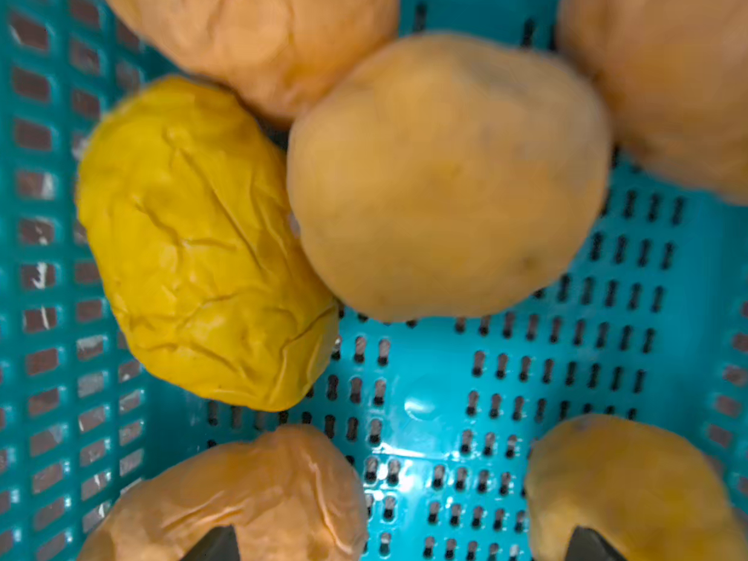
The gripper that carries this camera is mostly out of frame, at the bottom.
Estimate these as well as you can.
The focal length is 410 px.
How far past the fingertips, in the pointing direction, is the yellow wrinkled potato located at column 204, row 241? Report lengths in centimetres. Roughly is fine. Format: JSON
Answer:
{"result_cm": 3}
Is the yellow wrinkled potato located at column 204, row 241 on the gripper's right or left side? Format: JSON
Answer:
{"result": "left"}
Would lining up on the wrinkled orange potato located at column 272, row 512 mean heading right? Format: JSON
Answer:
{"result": false}
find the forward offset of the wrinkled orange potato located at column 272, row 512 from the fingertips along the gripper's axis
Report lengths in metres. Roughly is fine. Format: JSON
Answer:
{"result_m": 0.02}
